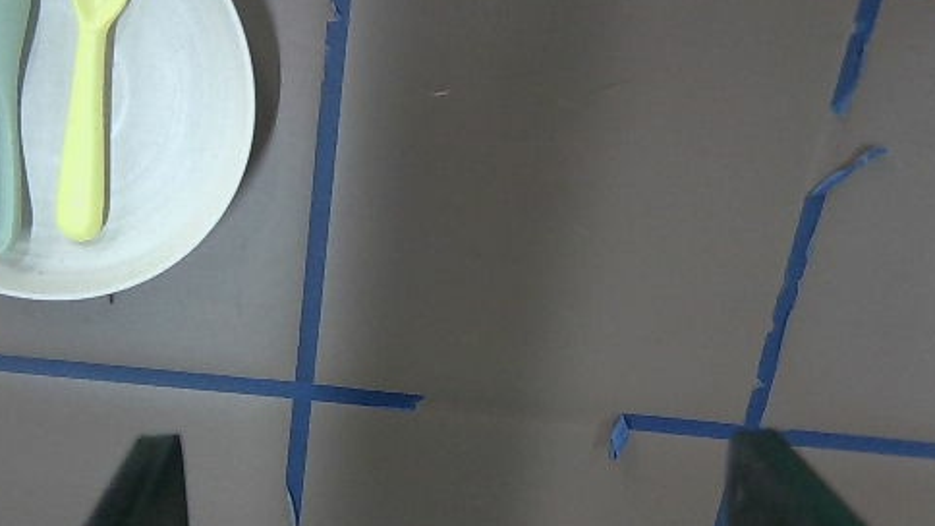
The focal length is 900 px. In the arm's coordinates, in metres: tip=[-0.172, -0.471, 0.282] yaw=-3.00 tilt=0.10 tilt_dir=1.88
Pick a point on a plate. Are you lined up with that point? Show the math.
Plate: pixel (169, 64)
Where the gripper would land: (415, 135)
Gap right in the picture: about -0.114 m
Gap up in the picture: about 0.036 m
Picture right, in the arm's axes = (cos(yaw), sin(yaw)) = (cos(-3.00), sin(-3.00)) = (-0.990, -0.141)
Picture up, in the arm's axes = (-sin(yaw), cos(yaw)) = (0.141, -0.990)
Move = gap right * picture right + gap up * picture up = -0.114 * (-0.990, -0.141) + 0.036 * (0.141, -0.990) = (0.118, -0.020) m
Goal = tip + move = (-0.172, -0.471) + (0.118, -0.020) = (-0.054, -0.491) m
Distance to move = sqrt(0.118^2 + (-0.020)^2) = 0.120 m
Lined up (within 0.02 m)? 0.120 >= 0.02, so no
